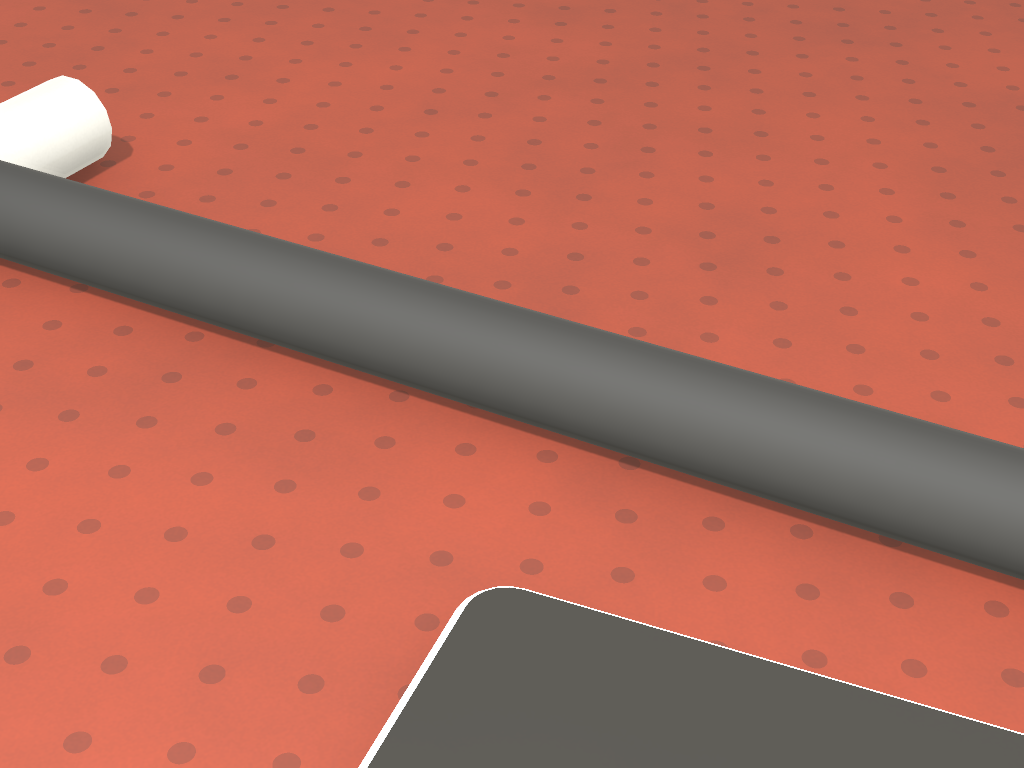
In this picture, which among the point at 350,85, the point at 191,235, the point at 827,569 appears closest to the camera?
the point at 827,569

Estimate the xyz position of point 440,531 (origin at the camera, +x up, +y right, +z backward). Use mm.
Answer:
(-30, -15, -283)

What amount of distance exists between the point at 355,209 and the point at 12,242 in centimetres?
9.6

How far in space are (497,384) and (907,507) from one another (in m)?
0.090

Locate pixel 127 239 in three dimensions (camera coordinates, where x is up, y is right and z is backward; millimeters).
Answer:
(35, -94, -336)

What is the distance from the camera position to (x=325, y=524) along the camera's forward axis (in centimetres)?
28.4

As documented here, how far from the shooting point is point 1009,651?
0.259 metres

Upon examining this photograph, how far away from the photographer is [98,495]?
11.40 inches

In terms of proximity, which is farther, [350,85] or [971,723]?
[350,85]

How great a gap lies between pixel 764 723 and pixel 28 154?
26.3 cm

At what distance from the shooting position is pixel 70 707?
9.51 inches

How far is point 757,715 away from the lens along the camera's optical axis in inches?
9.18

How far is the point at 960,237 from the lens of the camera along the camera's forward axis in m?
0.394

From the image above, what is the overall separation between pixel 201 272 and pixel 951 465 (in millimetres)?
176

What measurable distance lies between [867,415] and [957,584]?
3.8 centimetres

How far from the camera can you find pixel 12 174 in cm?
35.6

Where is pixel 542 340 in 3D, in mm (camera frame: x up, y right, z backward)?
(9, 7, -298)

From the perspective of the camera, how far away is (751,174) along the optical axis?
0.425m

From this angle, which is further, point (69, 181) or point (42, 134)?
point (42, 134)

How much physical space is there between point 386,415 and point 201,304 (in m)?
0.055

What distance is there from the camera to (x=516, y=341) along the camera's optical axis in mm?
299

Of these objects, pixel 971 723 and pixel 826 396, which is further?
pixel 826 396

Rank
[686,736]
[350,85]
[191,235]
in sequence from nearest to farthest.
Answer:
[686,736]
[191,235]
[350,85]
